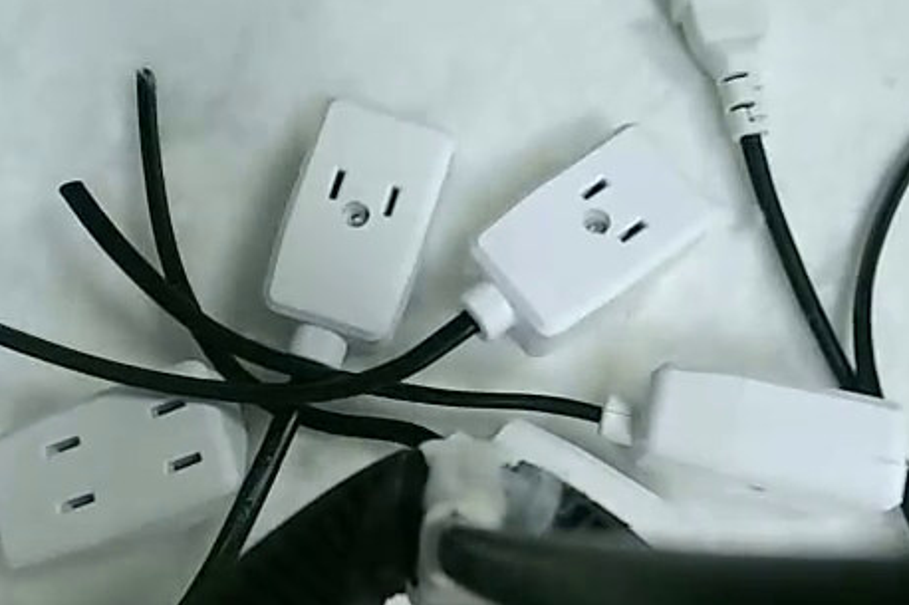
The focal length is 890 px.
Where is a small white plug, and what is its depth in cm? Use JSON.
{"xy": [721, 12], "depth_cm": 20.8}
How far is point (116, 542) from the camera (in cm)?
17.5
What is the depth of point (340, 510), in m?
0.120
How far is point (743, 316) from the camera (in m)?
0.202
